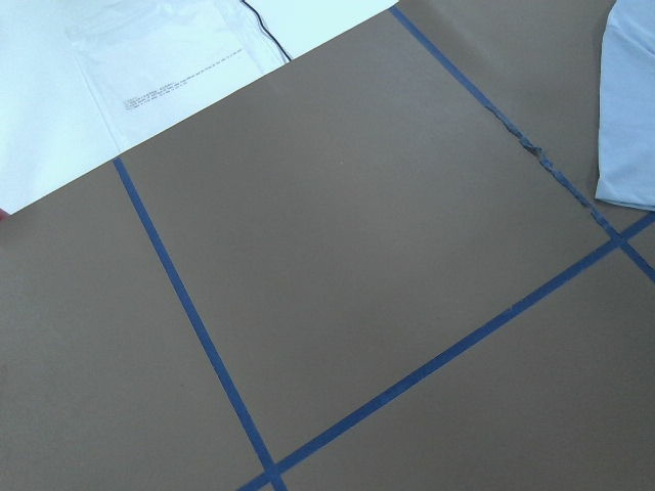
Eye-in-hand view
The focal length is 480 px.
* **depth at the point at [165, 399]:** 456 mm
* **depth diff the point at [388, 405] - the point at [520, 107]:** -110 mm
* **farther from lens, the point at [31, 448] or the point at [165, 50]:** the point at [165, 50]
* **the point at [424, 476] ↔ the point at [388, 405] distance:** 65 mm
